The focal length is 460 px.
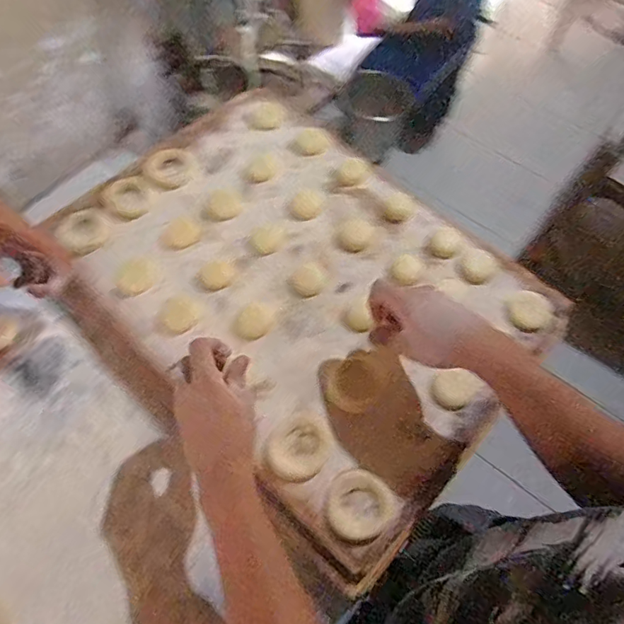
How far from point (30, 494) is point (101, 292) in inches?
9.40

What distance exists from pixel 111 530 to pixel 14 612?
0.108m

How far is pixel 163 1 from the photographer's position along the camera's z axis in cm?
143.1

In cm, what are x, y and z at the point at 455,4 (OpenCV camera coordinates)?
(60.1, -128.3, 191.1)

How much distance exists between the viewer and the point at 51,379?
22.55 inches

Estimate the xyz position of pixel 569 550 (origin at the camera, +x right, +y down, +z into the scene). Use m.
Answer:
(0.172, 0.160, 0.307)

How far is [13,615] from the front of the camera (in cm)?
45.5

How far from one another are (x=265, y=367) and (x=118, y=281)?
0.216m

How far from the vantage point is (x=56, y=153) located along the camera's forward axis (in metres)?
1.807

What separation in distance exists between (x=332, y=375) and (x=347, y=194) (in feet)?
0.876

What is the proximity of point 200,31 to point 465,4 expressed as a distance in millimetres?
1103

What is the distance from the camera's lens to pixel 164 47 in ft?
5.036

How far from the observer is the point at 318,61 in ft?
6.650

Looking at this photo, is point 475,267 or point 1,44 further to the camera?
point 1,44

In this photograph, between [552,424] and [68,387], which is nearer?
[552,424]

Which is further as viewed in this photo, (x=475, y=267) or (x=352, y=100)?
(x=352, y=100)

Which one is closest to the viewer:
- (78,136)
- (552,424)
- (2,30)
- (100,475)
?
(552,424)

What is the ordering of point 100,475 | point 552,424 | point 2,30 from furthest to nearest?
point 2,30 > point 100,475 > point 552,424

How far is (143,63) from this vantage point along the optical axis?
166.8 cm

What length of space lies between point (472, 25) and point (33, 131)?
1.803 m

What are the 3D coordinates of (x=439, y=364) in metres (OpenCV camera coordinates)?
(0.122, 0.050, 0.436)

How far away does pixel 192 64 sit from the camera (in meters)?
1.569

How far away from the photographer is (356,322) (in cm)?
56.6
